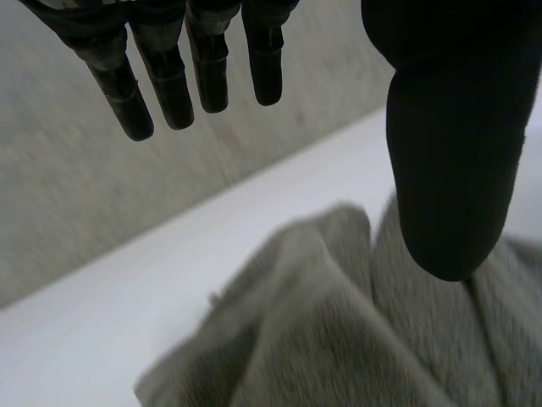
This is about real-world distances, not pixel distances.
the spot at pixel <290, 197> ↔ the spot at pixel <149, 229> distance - 29.6 cm
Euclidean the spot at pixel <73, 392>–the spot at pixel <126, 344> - 6.1 cm
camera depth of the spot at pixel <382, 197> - 44.4 cm
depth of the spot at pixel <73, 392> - 32.5 cm
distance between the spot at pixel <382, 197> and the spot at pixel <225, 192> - 35.3 cm
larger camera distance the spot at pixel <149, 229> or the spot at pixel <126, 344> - the spot at pixel <149, 229>
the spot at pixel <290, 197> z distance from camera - 55.7 cm
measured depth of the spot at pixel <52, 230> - 57.9 cm
